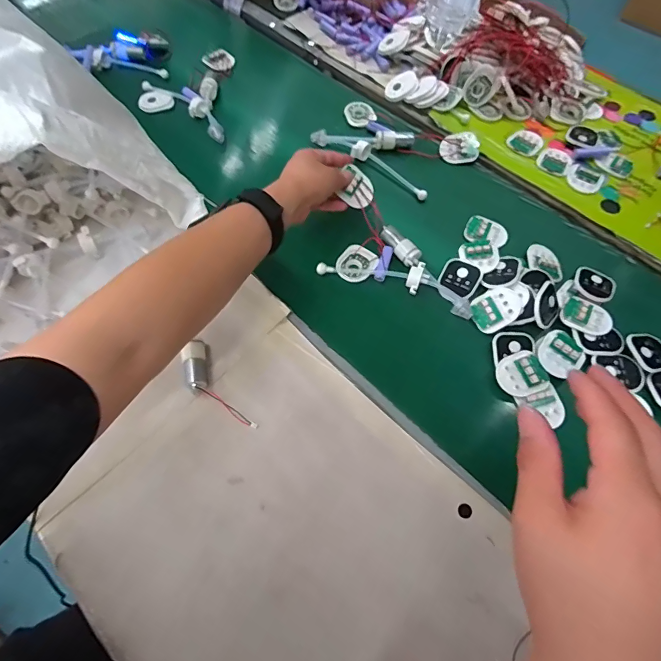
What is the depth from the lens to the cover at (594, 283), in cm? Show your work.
Opposite edges: (573, 277), (614, 294)
Real span across the line of sight ≈ 5.8 cm
Span in the image = √((614 − 573)² + (294 − 277)²) = 44 px
Focal length ≈ 410 px
Distance = focal length × real span / span in the image = 410 × 5.8 / 44 = 54.0 cm
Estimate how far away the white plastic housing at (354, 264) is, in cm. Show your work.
Opposite edges: (365, 248), (345, 281)
Real span across the line of sight ≈ 5.1 cm
Span in the image = √((365 − 345)² + (281 − 248)²) = 39 px
Distance = focal length × real span / span in the image = 410 × 5.1 / 39 = 53.6 cm
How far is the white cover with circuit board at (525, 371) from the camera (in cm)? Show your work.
Opposite edges: (498, 385), (540, 364)
Real span across the line of sight ≈ 5.4 cm
Span in the image = √((540 − 498)² + (385 − 364)²) = 47 px
Distance = focal length × real span / span in the image = 410 × 5.4 / 47 = 47.1 cm
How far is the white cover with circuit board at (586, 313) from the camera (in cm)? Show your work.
Opposite edges: (561, 307), (612, 328)
Real span across the line of sight ≈ 6.8 cm
Span in the image = √((612 − 561)² + (328 − 307)²) = 55 px
Distance = focal length × real span / span in the image = 410 × 6.8 / 55 = 50.7 cm
